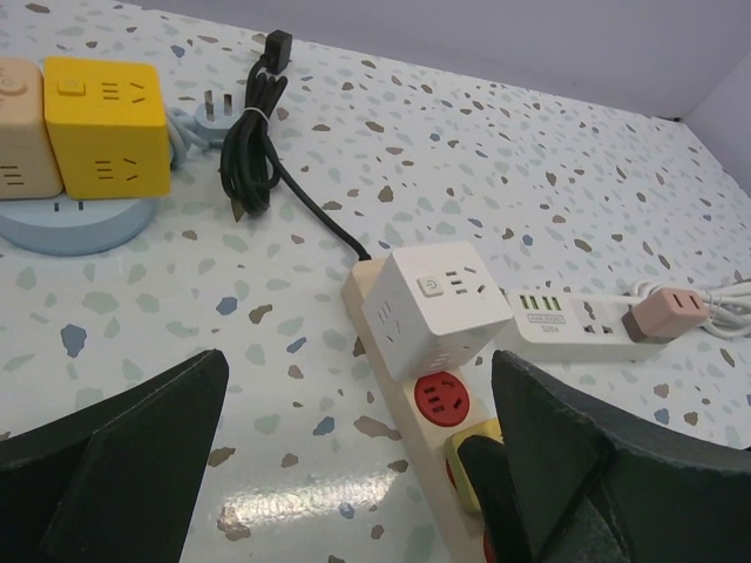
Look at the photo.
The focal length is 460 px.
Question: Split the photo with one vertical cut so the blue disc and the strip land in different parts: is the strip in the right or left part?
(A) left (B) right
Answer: B

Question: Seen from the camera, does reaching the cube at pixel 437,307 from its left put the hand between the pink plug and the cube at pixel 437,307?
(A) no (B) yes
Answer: A

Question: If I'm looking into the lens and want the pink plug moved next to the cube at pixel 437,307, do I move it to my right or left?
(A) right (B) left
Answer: A

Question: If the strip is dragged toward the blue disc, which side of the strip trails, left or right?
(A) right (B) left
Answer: A

